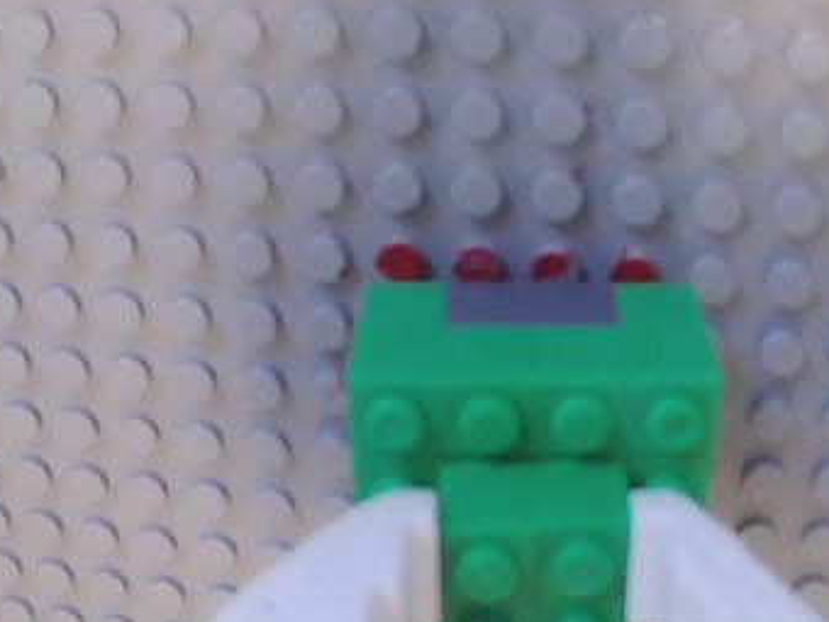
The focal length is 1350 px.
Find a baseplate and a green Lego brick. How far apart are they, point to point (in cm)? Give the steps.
Baseplate: pixel (142, 28), depth ≈ 13.5 cm
Green Lego brick: pixel (537, 540), depth ≈ 11.2 cm
Difference in the image plane ≈ 6.3 cm
Depth difference = 13.5 - 11.2 = 2.3 cm
Straight-line distance = sqrt(difference in the image plane^2 + depth difference^2) = sqrt(6.3^2 + 2.3^2) = 6.7 cm
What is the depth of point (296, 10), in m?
0.133
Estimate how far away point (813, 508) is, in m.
0.150
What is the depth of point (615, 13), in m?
0.129
